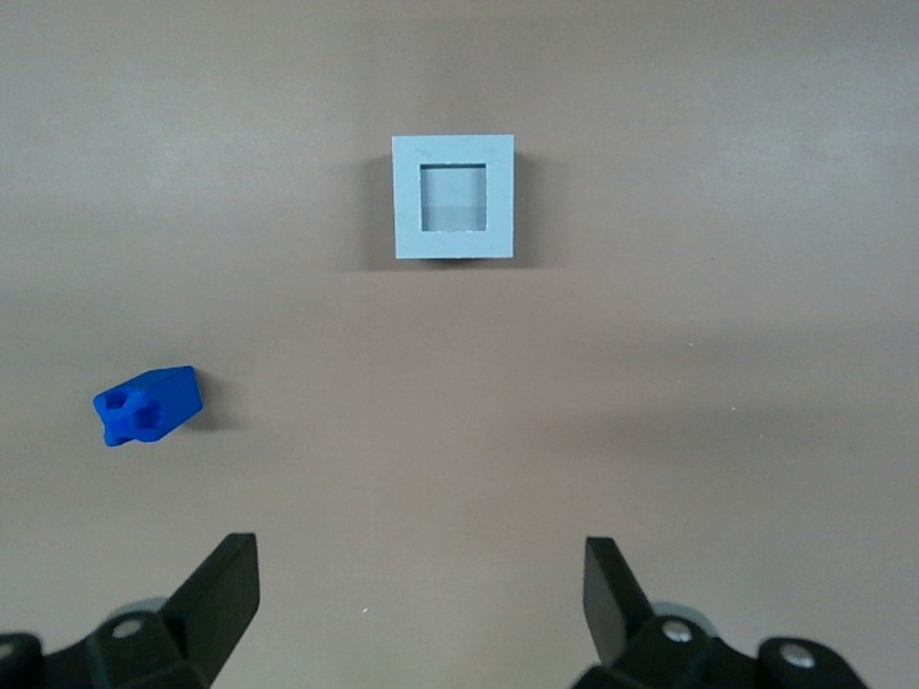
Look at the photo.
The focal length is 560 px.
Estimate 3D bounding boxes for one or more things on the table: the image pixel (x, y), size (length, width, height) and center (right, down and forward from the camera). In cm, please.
- blue plastic block: [147, 406]; [5.0, 4.9, 8.8]; [-27.2, 5.0, 49.3] cm

